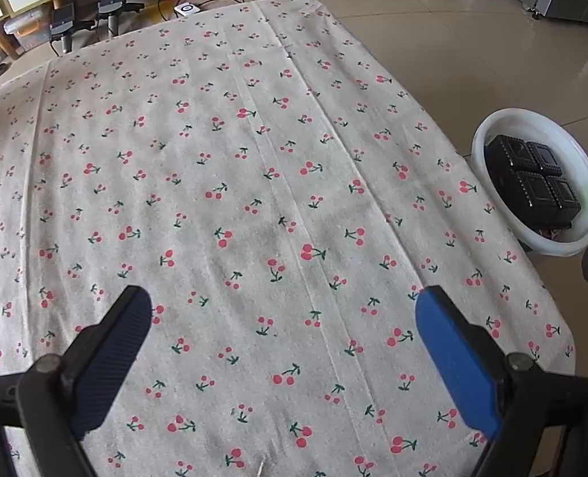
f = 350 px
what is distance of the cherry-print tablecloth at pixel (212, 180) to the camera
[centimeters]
28.1 cm
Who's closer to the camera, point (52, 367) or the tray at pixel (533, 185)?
Point (52, 367)
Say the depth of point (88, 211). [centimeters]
26.5 cm
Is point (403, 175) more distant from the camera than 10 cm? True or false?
True
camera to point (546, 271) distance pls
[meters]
0.593 m
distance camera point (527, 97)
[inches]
31.9 in
